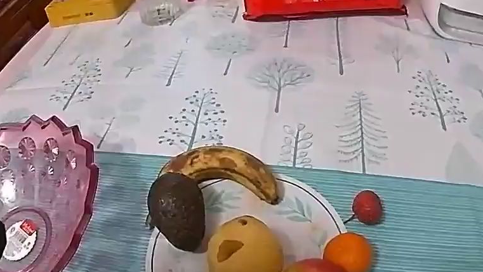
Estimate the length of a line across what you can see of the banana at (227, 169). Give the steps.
True span ≈ 11.7 cm
Opposite edges: (175, 156), (277, 182)
Span in the image = √((277 − 175)² + (182 − 156)²) = 105 px
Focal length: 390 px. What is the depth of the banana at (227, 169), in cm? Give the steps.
Distance = focal length × true span ÷ span in the image = 390 × 11.7 ÷ 105 = 43.5 cm
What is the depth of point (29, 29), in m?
1.417
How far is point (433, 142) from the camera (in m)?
0.463
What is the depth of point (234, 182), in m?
0.427
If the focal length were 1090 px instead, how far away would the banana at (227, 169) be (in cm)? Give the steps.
Distance = focal length × true span ÷ span in the image = 1090 × 11.7 ÷ 105 = 121.5 cm
